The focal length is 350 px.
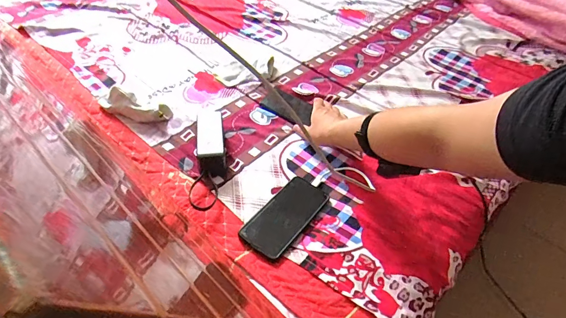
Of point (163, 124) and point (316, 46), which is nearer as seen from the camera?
point (163, 124)

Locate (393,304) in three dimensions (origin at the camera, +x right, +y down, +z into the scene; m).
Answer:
(0.158, 0.209, 0.505)

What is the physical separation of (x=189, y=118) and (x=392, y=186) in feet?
1.394

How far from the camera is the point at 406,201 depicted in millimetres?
634

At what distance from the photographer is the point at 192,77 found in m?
0.843

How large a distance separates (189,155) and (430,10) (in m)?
0.990

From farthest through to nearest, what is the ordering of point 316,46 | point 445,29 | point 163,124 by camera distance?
point 445,29 > point 316,46 > point 163,124

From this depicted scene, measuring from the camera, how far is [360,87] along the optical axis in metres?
0.868

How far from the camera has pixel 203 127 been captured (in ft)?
2.171

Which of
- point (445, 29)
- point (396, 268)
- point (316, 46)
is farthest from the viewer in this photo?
point (445, 29)

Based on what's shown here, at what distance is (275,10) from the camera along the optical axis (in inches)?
43.55

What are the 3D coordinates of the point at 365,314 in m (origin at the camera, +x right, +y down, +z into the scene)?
(0.114, 0.213, 0.485)

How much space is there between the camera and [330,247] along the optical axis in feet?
1.799

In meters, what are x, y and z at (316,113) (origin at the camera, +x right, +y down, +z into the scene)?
(0.067, -0.090, 0.701)

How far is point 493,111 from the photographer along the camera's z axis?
34.5cm

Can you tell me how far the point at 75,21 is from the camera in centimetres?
97.5

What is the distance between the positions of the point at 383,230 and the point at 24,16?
112.3 centimetres

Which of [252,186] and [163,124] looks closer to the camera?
[252,186]

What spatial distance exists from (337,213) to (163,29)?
74.5 cm

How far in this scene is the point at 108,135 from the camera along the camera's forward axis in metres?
0.691

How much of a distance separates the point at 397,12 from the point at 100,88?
938 mm

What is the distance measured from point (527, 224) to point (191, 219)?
30.58 inches
